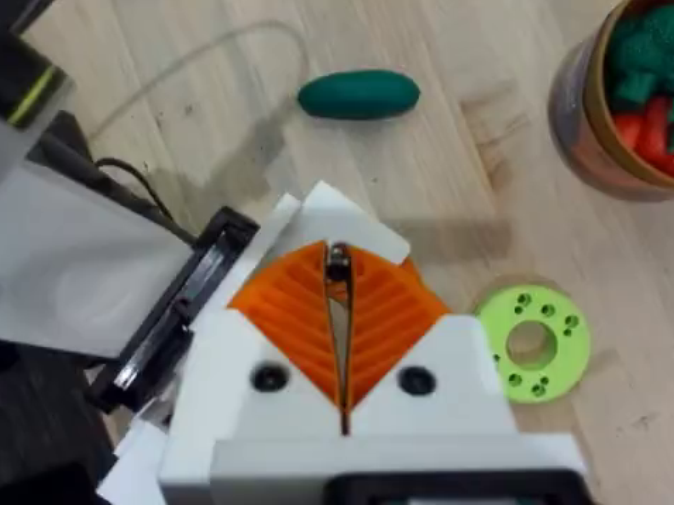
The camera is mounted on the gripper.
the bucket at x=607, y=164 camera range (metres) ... 0.335
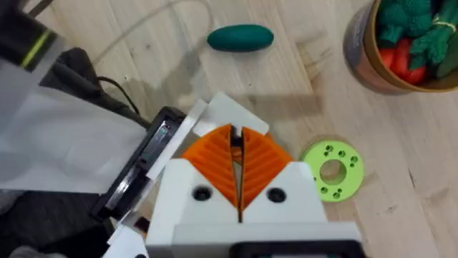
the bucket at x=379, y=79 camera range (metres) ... 0.310
